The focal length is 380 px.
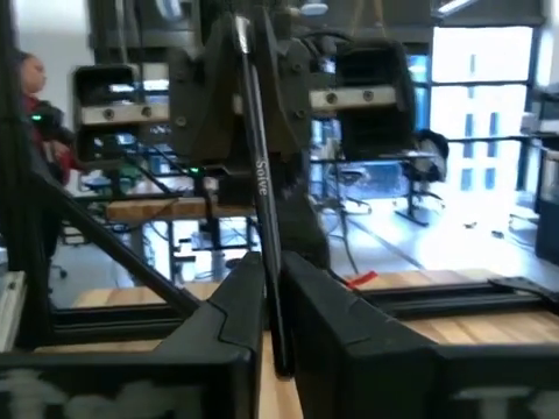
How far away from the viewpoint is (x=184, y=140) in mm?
180

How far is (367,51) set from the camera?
219 millimetres

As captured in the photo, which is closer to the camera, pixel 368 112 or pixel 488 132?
pixel 368 112

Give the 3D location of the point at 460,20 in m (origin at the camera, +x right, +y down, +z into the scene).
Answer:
(2.169, -2.284, 4.758)

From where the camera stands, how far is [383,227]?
4062mm

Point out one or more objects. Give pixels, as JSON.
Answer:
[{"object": "stick", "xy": [257, 163]}]

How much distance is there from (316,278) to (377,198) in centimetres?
472.9

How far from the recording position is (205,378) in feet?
0.109

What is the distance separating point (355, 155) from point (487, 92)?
217.22 inches

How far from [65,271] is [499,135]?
5062 mm

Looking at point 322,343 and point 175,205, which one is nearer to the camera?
point 322,343

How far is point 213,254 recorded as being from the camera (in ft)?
9.185

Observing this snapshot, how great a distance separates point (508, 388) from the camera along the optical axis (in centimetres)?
3.8

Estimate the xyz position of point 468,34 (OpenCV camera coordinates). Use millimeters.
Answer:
(2281, -2130, 4802)

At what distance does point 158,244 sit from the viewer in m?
2.665

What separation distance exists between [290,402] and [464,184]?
5014mm

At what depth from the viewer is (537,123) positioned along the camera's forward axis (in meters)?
3.665

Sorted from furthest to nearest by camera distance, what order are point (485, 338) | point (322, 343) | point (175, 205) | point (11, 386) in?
point (175, 205) → point (485, 338) → point (322, 343) → point (11, 386)
